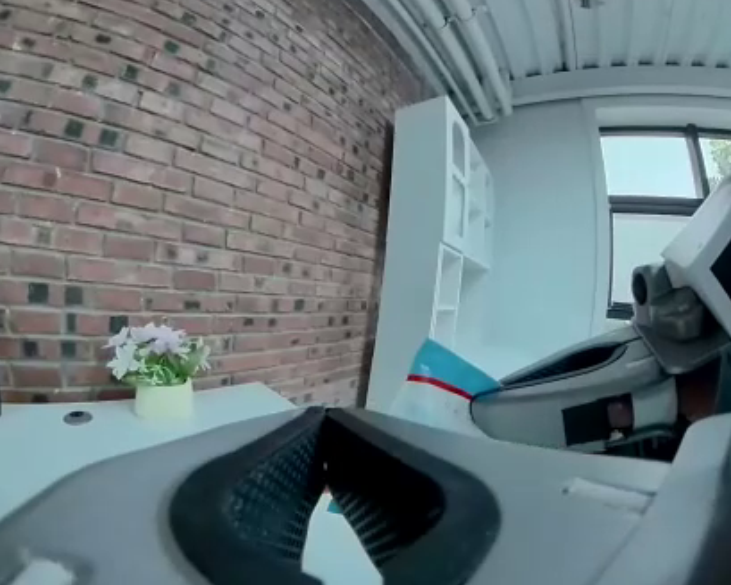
How much farther away does the surface at (295,305) sit than the surface at (81,152) (cm)? 53.1 cm
How far into the scene is the surface at (222,154), counting from the camera (cm)? 58.2 cm
From the surface at (335,88), how far is the surface at (279,45) (cm)? 27.6 cm
The surface at (426,353) or the surface at (335,88): which one is farther away from the camera? the surface at (335,88)
What is the distance between the camera and the surface at (285,403) (cm)? 62.1 cm
Please estimate how far the surface at (81,152) lies from the surface at (222,154). (Unit: cm) 33.8 cm
